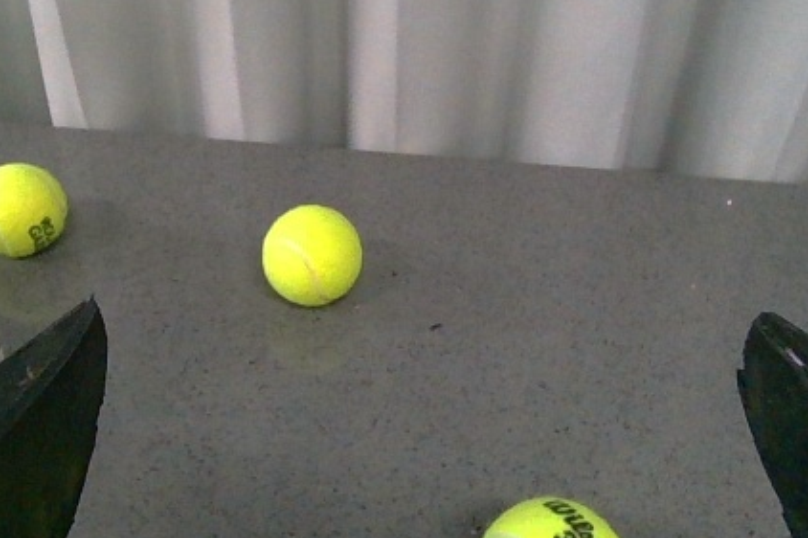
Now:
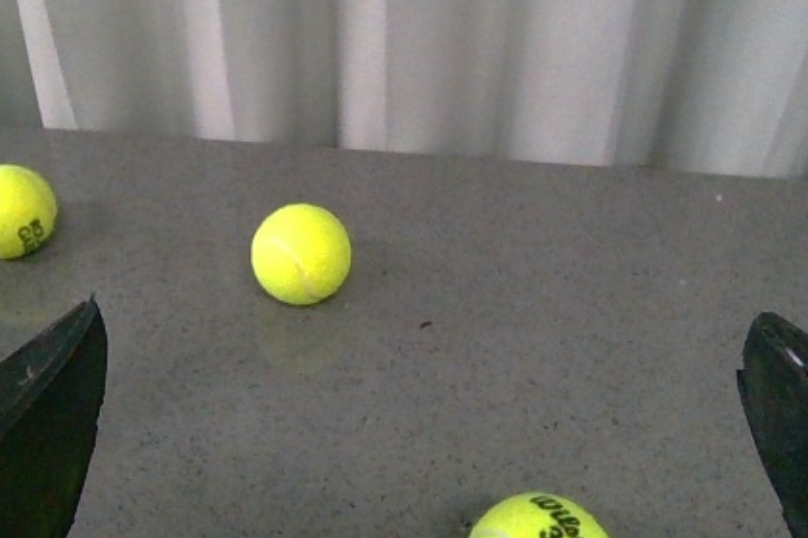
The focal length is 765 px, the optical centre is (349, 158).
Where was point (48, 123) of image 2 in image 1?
[58, 122]
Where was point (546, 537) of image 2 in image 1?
out of view
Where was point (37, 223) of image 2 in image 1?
[47, 221]
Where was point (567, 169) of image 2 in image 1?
[577, 172]
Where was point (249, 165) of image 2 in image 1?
[259, 165]
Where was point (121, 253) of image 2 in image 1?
[131, 252]
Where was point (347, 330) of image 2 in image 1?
[357, 331]
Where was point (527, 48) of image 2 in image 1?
[538, 51]
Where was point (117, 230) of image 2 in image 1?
[127, 229]
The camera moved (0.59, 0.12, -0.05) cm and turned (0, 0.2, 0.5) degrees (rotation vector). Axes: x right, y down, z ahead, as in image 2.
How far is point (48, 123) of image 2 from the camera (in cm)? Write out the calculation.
In image 1: (58, 122)
Lens distortion: small
With the camera's turn undone = (58, 122) rotated by (0, -0.2, -0.5) degrees = (55, 125)
Disparity in x = 55 - 48 = 7 px, too small to triangulate
Depth by eye ≈ 74.5 cm
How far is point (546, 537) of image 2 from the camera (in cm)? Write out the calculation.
In image 1: out of view, so can't triangulate
Depth by eye ≈ 30.9 cm
